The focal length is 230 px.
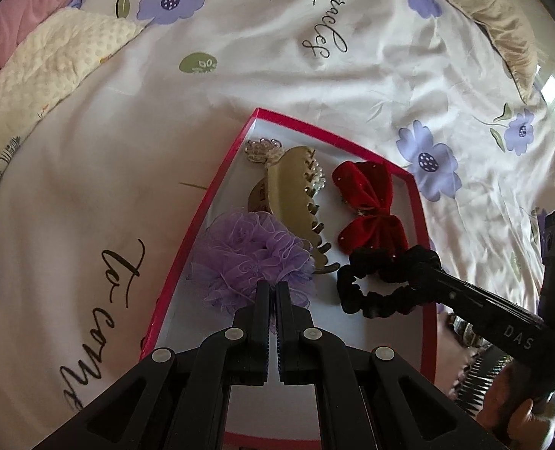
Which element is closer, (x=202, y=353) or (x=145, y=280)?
(x=202, y=353)

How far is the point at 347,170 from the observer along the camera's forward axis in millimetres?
224

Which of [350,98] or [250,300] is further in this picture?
[350,98]

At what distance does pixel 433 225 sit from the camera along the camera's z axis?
0.910ft

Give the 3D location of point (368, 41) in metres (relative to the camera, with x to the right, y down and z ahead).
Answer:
(0.160, -0.320, 0.293)

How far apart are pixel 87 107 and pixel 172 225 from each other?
0.212 meters

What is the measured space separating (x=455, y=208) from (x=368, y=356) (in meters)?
0.358

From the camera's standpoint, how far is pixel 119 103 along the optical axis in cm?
21.1

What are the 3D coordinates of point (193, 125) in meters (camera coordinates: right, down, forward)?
(-0.089, -0.108, 0.227)

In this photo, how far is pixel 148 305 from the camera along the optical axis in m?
0.134

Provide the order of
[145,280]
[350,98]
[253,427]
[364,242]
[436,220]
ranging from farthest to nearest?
[350,98] > [436,220] > [364,242] > [145,280] > [253,427]

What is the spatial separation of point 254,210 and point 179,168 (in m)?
0.083

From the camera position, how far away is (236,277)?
0.411ft

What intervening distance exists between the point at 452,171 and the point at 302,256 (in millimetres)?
379

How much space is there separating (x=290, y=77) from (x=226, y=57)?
0.337ft

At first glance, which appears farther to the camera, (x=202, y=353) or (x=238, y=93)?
(x=238, y=93)

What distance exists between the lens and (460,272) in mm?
237

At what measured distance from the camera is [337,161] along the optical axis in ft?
0.846

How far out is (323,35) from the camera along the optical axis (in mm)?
293

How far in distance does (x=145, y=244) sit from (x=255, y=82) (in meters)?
0.249

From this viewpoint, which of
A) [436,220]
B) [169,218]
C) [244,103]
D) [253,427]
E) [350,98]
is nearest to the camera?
[253,427]

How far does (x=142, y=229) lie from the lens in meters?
0.158

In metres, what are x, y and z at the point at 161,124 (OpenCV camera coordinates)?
(-0.124, -0.109, 0.216)
